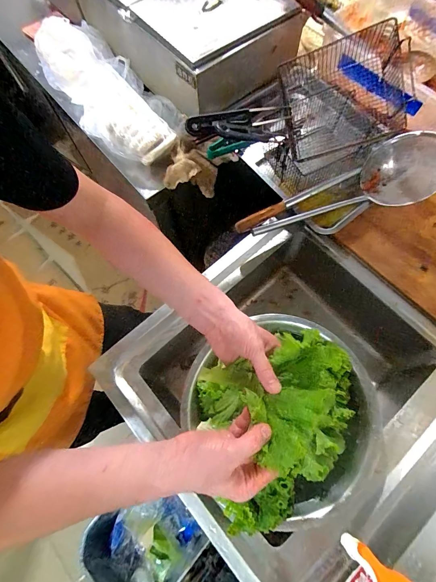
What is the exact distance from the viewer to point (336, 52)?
0.549 m

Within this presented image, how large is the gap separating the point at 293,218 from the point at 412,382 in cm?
49.6

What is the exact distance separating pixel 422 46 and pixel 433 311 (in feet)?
2.218

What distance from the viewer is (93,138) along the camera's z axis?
752 mm

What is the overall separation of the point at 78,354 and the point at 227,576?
0.662 meters

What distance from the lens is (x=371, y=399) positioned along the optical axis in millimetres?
546

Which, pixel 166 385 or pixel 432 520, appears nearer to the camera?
pixel 432 520

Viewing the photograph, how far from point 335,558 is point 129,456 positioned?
1.389 feet

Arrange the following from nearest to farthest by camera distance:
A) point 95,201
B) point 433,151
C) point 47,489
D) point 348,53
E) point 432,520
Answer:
point 47,489, point 95,201, point 432,520, point 433,151, point 348,53

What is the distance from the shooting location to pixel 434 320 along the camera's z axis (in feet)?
2.003

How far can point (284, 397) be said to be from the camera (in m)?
0.364

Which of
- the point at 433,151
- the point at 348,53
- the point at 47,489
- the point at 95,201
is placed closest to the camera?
the point at 47,489

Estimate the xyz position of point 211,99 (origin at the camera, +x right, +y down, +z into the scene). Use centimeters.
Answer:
(-1.7, -53.5, 82.6)

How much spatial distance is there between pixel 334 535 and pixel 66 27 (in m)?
1.223

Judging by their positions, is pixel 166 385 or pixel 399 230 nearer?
pixel 399 230

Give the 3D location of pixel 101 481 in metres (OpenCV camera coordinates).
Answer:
(-0.129, 0.211, 0.328)

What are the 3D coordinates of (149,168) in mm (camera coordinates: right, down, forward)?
(-171, -306, 742)

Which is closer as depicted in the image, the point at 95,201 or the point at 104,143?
the point at 95,201

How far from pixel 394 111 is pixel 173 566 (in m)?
1.267

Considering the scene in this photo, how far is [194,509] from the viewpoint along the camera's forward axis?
0.523 m

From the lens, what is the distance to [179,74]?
2.077 ft

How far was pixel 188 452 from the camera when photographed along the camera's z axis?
13.04 inches

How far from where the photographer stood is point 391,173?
667mm
